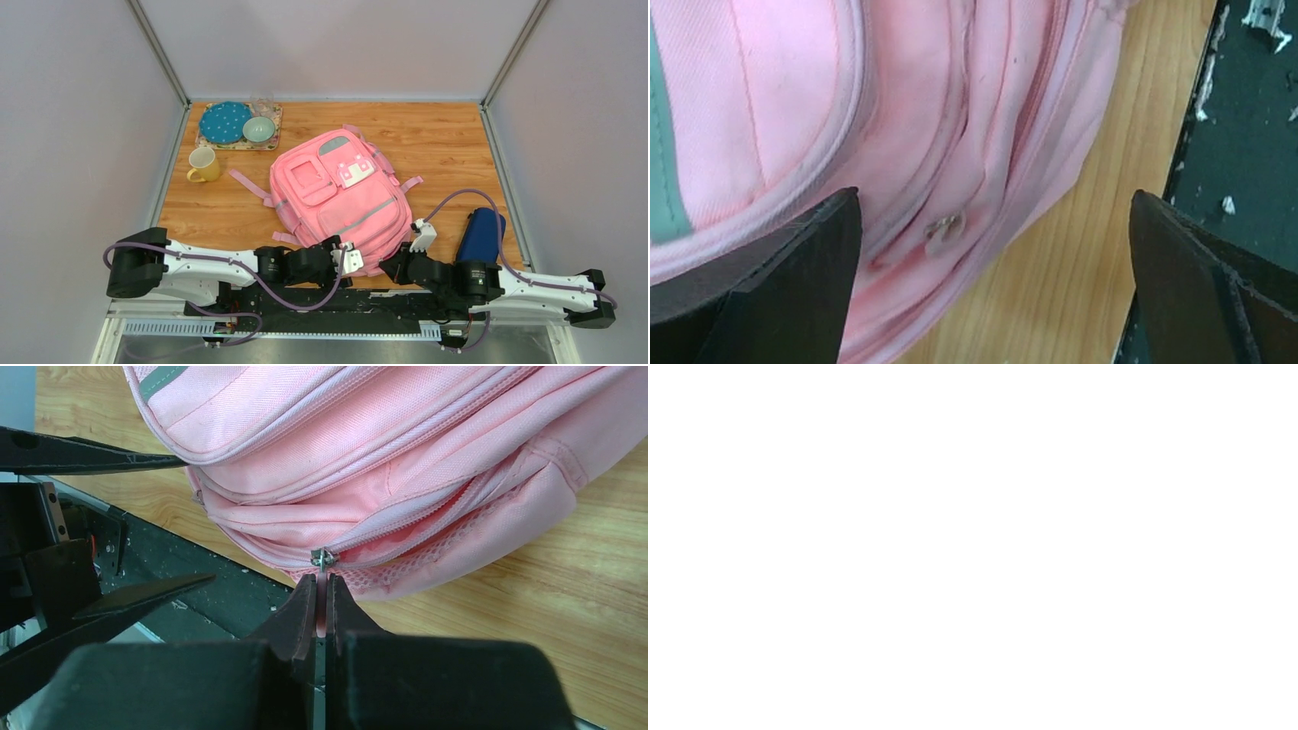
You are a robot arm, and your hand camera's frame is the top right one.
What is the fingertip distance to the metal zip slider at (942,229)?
2.4 centimetres in a straight line.
